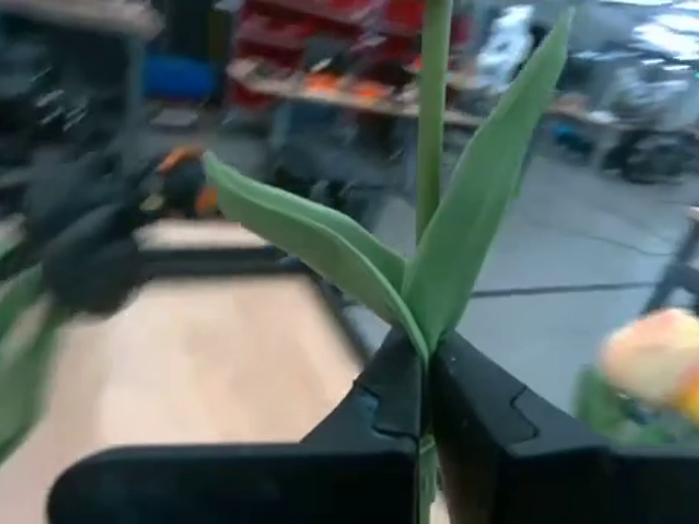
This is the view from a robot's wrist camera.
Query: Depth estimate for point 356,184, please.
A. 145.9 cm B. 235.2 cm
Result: B
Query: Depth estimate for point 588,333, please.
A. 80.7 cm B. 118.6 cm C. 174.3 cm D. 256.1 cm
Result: D
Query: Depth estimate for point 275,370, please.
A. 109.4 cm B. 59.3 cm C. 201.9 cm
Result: B
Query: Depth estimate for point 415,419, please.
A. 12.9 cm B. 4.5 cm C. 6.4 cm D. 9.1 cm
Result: C
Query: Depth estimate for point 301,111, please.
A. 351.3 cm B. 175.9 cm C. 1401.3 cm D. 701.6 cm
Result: A
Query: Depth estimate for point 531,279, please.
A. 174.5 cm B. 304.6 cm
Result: B
